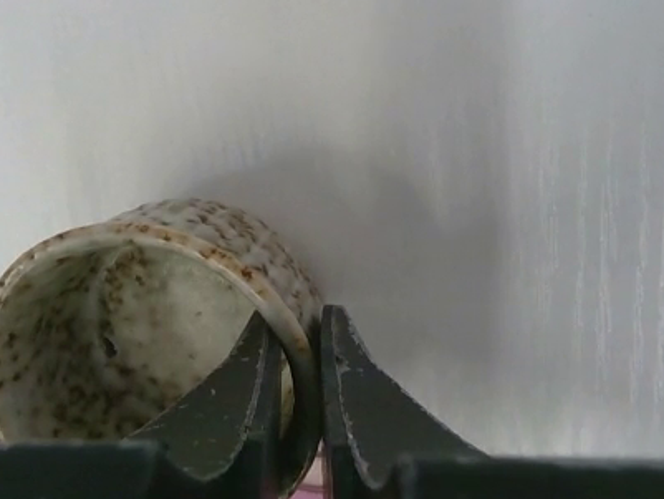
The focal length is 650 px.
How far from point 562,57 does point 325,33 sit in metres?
0.049

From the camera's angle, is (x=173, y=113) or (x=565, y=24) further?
(x=173, y=113)

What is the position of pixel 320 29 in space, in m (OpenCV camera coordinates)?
(-0.003, -0.047, 0.138)

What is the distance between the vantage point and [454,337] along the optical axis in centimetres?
14.3

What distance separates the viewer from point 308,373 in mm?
124

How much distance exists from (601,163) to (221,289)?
0.089 meters

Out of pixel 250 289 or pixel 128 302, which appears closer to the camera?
pixel 250 289

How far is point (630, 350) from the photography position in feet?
0.421

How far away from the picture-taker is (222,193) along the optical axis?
0.157m

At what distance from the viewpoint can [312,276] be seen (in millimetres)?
153

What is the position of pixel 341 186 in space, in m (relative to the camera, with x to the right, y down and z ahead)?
(0.002, -0.014, 0.145)

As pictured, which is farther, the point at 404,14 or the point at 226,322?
the point at 226,322

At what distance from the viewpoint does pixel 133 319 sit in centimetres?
16.2

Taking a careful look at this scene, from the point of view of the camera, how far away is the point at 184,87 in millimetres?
155

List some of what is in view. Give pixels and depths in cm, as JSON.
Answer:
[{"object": "speckled cup", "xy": [129, 327], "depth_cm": 16.2}]

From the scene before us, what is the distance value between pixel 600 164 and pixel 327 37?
2.41 inches

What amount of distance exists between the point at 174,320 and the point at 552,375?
89 millimetres

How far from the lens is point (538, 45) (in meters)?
0.121
